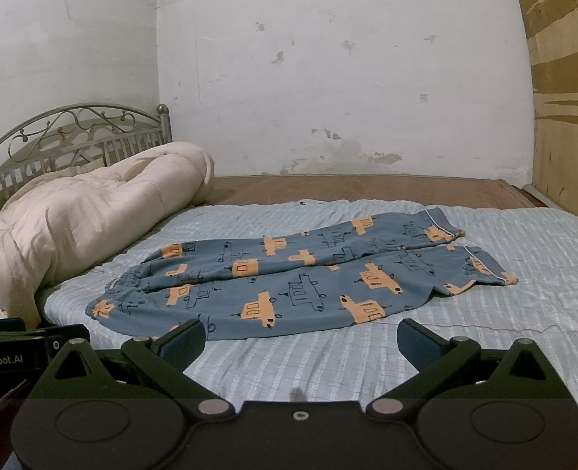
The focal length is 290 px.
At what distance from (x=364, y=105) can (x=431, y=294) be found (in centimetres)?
134.4

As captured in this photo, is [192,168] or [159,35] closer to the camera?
[192,168]

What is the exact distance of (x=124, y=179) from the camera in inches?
45.05

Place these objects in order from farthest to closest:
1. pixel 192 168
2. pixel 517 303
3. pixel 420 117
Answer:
pixel 420 117 → pixel 192 168 → pixel 517 303

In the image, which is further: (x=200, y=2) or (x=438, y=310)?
(x=200, y=2)

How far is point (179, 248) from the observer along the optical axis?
589mm

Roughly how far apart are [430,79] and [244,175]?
4.075 feet

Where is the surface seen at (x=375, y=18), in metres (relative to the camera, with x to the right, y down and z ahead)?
(0.439, -1.154, 1.216)

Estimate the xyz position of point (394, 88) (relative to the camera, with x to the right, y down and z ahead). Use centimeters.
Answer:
(53.6, -76.4, 133.4)

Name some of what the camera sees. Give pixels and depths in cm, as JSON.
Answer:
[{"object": "bed", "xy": [535, 254], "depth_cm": 40.8}]

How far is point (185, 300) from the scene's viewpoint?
0.412 m

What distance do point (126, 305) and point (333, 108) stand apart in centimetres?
146.6

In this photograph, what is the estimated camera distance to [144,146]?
1803mm

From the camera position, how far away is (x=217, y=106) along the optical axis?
1780mm

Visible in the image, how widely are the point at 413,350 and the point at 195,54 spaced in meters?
2.158

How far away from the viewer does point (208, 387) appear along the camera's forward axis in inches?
10.04

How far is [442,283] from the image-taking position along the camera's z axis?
1.224 ft

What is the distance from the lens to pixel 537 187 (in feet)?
3.529
